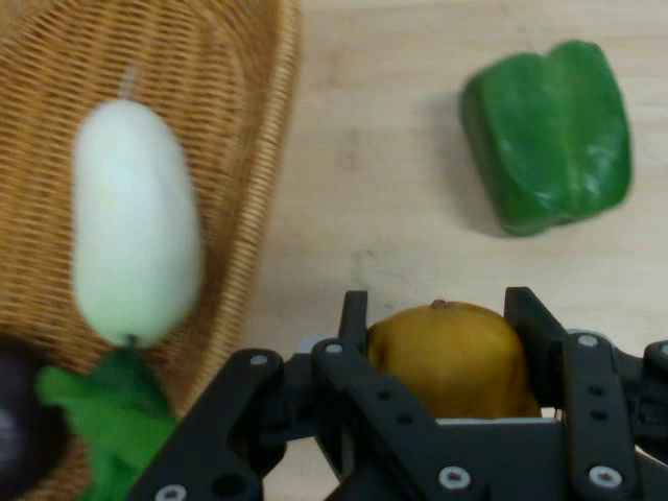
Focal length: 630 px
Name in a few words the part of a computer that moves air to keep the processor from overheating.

The cooling fan

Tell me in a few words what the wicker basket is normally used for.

Holding and carrying things

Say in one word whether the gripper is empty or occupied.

Occupied

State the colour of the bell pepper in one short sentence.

The bell pepper is green.

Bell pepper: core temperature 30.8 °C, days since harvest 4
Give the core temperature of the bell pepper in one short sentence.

The bell pepper's core temperature is 30.8 °C.

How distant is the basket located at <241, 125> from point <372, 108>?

0.073 m.

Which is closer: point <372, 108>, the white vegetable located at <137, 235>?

The white vegetable located at <137, 235>.

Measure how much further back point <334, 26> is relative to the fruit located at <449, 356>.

0.201 m.

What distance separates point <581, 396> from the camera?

0.115 m.

